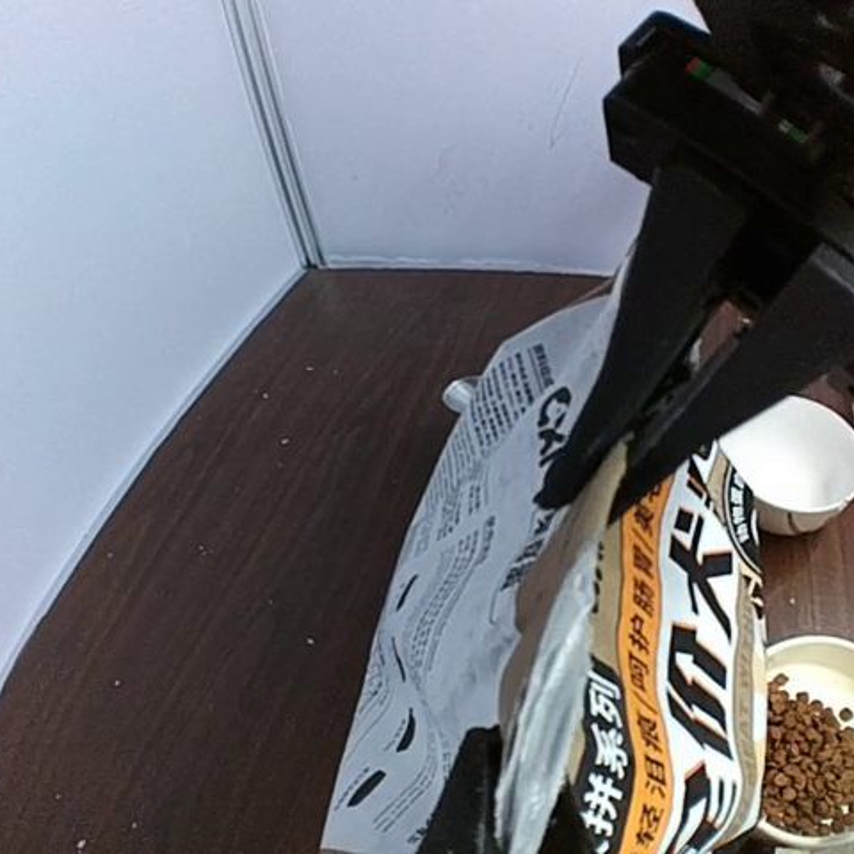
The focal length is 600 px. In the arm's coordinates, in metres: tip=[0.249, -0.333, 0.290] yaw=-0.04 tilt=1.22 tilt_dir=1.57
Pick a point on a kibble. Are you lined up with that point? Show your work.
Kibble: pixel (819, 783)
Where the gripper would land if it went straight down: below the image
Gap right in the image ≈ 0.146 m
Gap up in the image ≈ 0.029 m
Image right, in the arm's axes = (cos(yaw), sin(yaw)) = (cos(-0.04), sin(-0.04)) = (0.999, -0.040)
Image up, in the arm's axes = (-sin(yaw), cos(yaw)) = (0.040, 0.999)
Move = gap right × image right + gap up × image up = 0.146 × (0.999, -0.040) + 0.029 × (0.040, 0.999) = (0.147, 0.023) m
New position = tip + move = (0.249, -0.333) + (0.147, 0.023) = (0.396, -0.310) m
Distance to move = √(0.147² + 0.023²) = 0.149 m
Lined up (within 0.02 m)? 0.149 ≥ 0.02, so no
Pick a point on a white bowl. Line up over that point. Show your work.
White bowl: pixel (799, 458)
Where the gripper would land if it went straight down: below the image
Gap right in the image ≈ 0.211 m
Gap up in the image ≈ 0.285 m
Image right, in the arm's axes = (cos(yaw), sin(yaw)) = (cos(-0.04), sin(-0.04)) = (0.999, -0.040)
Image up, in the arm's axes = (-sin(yaw), cos(yaw)) = (0.040, 0.999)
Move = gap right × image right + gap up × image up = 0.211 × (0.999, -0.040) + 0.285 × (0.040, 0.999) = (0.222, 0.276) m
New position = tip + move = (0.249, -0.333) + (0.222, 0.276) = (0.471, -0.057) m
Distance to move = √(0.222² + 0.276²) = 0.354 m
Lined up before moving (within 0.02 m)? 0.354 ≥ 0.02, so no
